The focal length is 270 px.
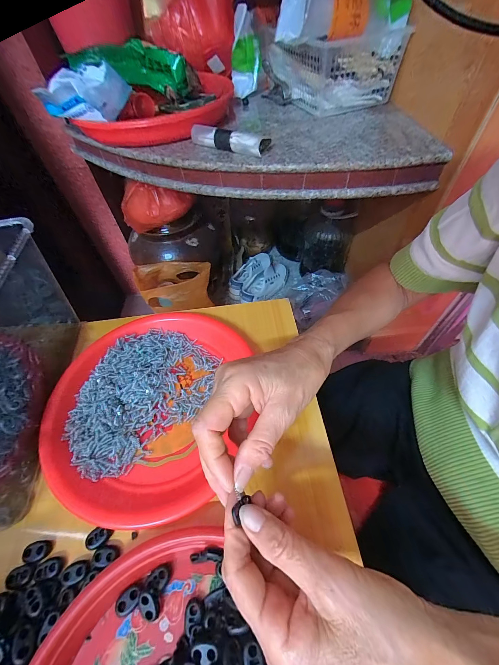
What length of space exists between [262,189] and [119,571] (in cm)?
55.7

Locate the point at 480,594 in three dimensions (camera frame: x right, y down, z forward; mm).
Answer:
(241, 273, 284)

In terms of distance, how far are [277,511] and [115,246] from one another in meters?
1.008

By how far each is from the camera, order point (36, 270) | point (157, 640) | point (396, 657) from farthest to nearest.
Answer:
point (36, 270) > point (157, 640) > point (396, 657)

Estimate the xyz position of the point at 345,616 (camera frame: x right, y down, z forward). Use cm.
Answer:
(4.8, 14.1, 13.5)

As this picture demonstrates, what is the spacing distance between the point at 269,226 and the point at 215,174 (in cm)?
56.1

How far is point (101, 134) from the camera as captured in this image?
20.67 inches

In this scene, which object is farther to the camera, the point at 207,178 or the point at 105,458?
the point at 207,178

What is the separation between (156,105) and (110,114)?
14.3 cm

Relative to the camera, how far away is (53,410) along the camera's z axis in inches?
11.72

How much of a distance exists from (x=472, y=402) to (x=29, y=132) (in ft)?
3.359

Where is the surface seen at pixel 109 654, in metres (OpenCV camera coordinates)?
(-0.103, 0.238, 0.201)

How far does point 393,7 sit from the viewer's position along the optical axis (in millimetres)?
522

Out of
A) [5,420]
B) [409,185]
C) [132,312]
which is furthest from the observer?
[132,312]

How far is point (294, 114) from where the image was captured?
1.995 ft

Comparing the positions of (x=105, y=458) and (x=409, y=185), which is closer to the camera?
(x=105, y=458)

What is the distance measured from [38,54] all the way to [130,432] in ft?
2.756

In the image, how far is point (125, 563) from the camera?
213mm

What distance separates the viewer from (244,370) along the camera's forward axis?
7.61 inches

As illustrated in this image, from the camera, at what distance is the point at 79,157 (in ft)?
2.344

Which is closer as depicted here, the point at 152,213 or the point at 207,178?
the point at 207,178

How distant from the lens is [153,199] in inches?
28.21

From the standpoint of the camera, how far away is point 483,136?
1.343 feet
